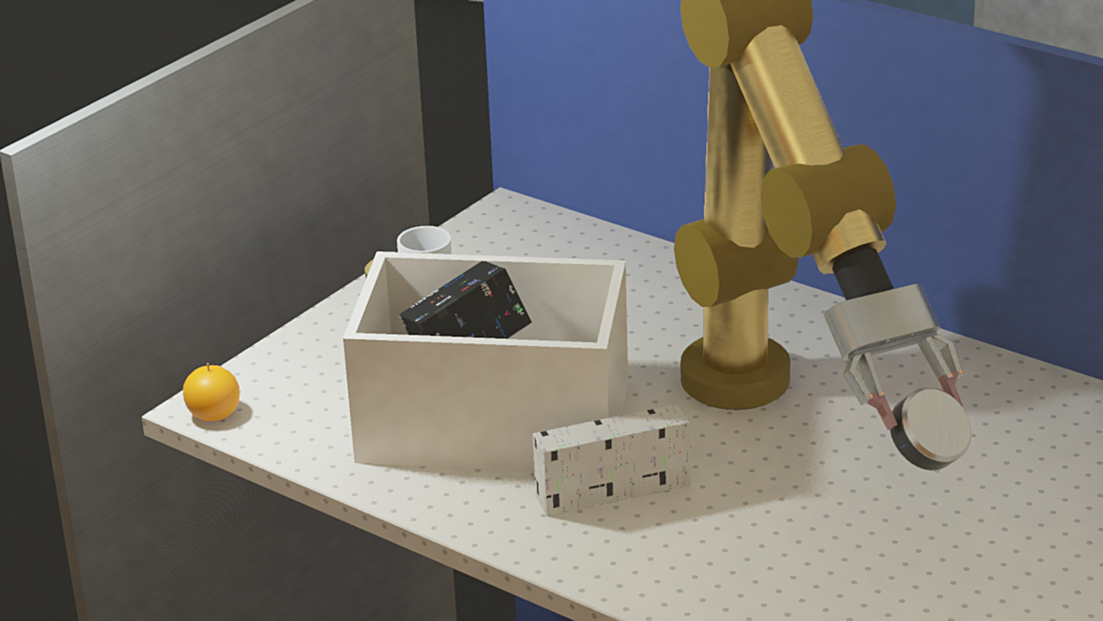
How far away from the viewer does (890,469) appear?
9.128ft

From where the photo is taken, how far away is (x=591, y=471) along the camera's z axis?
106.88 inches

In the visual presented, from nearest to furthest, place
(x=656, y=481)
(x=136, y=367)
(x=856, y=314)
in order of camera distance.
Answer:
(x=856, y=314), (x=656, y=481), (x=136, y=367)

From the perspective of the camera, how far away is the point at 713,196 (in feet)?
9.163

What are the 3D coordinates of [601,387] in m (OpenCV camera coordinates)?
(0.056, 0.087, 2.734)

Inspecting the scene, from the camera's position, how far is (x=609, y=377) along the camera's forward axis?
275.0cm

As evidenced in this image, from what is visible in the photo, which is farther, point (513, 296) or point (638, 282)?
point (638, 282)

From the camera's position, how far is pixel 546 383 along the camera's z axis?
2740mm

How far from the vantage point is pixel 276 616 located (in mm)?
3535

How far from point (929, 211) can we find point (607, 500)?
1.877 ft

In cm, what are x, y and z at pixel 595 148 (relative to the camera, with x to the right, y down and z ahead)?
(5.9, -21.8, 327.2)

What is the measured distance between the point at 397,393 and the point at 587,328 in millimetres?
271

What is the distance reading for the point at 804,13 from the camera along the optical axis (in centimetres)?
266.5

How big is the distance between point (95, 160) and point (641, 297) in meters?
0.715

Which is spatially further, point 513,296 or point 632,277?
point 632,277

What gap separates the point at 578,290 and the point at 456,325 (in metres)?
0.173

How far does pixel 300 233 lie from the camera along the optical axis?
332.9cm
